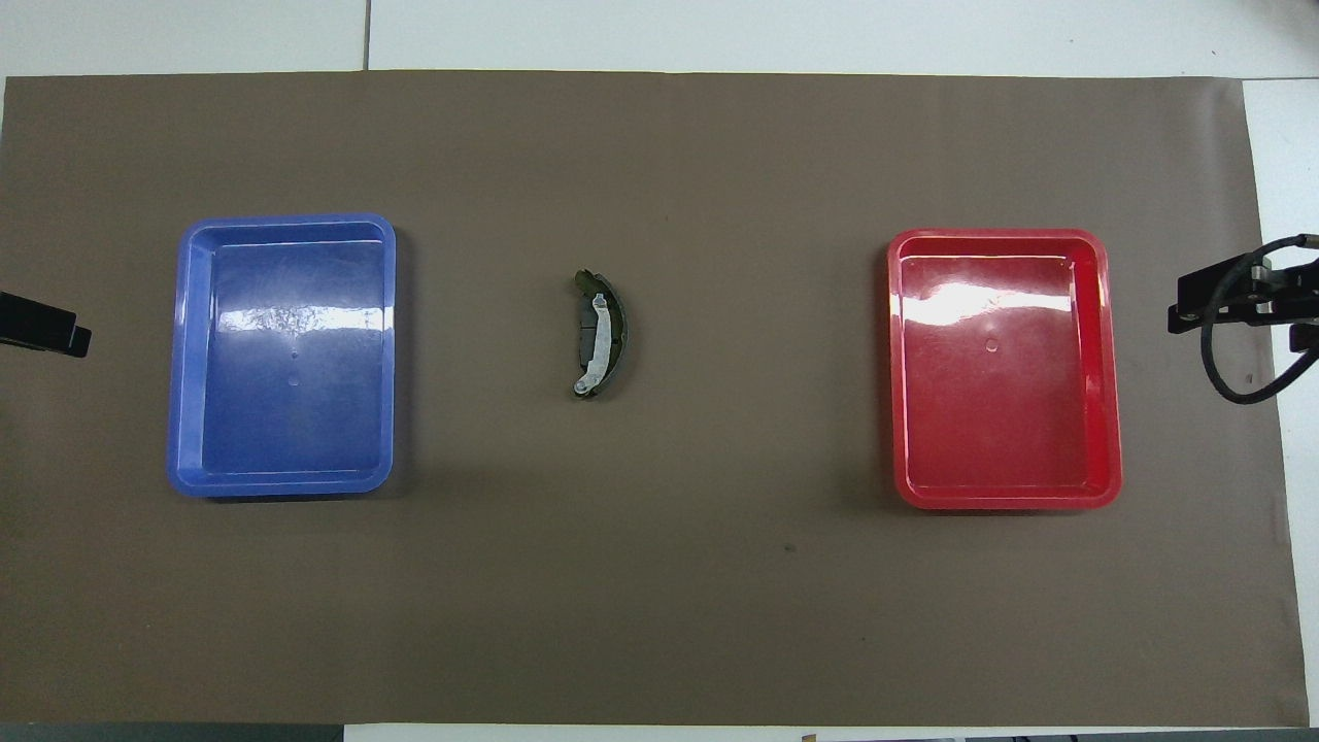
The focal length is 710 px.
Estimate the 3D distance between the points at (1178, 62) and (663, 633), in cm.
96.5
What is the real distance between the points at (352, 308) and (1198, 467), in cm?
103.9
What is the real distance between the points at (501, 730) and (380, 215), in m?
0.624
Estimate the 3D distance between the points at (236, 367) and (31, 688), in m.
0.428
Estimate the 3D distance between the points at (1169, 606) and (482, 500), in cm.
81.3
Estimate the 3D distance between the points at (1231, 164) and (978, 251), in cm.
34.4
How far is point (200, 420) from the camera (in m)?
0.840
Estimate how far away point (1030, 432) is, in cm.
84.5
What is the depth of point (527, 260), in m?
0.879
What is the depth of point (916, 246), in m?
0.855
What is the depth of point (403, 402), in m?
0.847
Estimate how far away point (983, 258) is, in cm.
87.0
